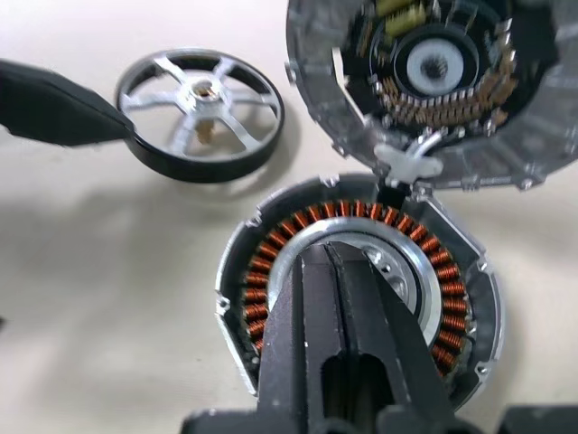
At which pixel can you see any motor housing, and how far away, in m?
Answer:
272,263, 0.129 metres
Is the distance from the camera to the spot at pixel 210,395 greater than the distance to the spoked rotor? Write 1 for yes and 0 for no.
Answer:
0
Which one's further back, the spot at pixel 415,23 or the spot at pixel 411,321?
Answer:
spot at pixel 415,23
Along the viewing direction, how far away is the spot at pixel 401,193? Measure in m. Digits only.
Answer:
0.134
